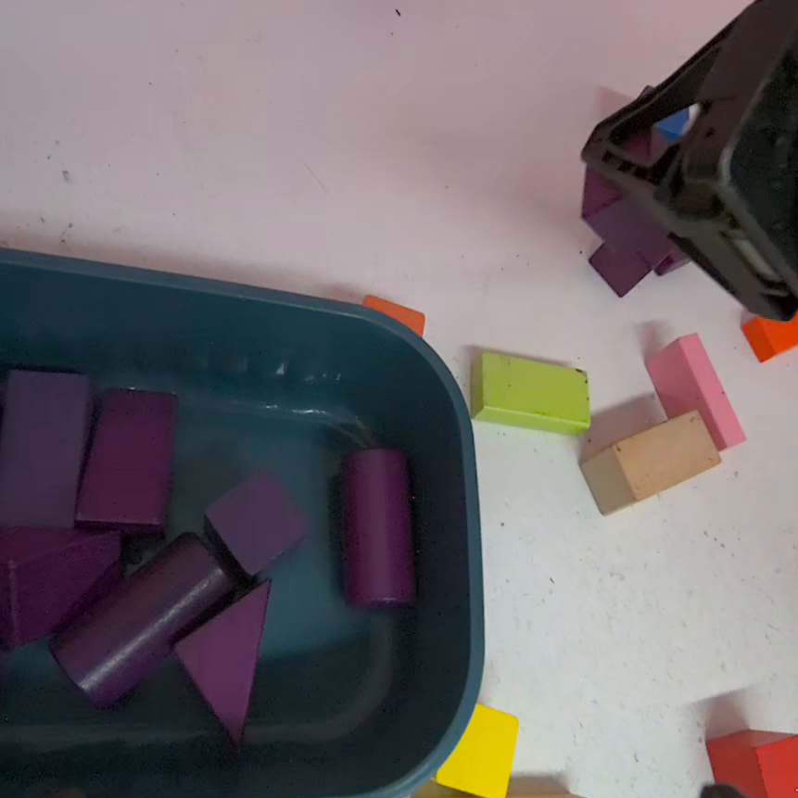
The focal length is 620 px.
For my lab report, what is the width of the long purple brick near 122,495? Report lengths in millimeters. around 31 mm
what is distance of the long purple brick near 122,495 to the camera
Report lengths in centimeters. around 23.3 cm
